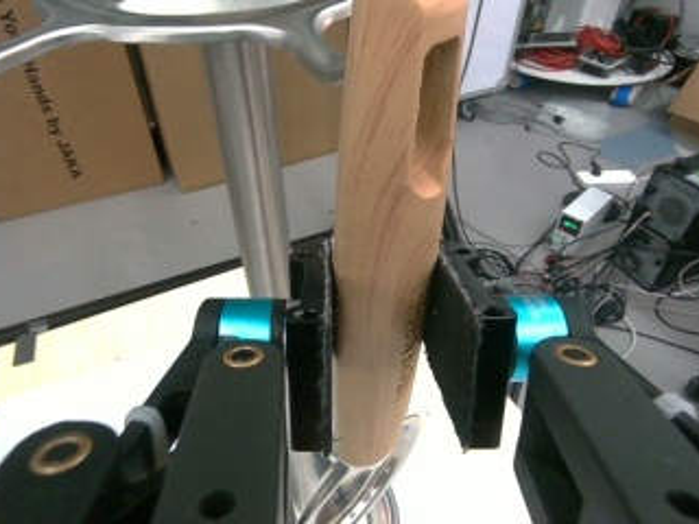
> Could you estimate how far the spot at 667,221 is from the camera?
About 133.5 centimetres from the camera.
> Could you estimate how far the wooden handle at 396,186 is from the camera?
About 8.7 centimetres from the camera.
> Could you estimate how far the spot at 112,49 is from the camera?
About 146.5 centimetres from the camera.
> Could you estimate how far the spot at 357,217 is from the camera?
About 9.2 centimetres from the camera.
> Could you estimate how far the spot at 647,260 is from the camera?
About 142.4 centimetres from the camera.
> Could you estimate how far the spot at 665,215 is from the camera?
About 133.4 centimetres from the camera.
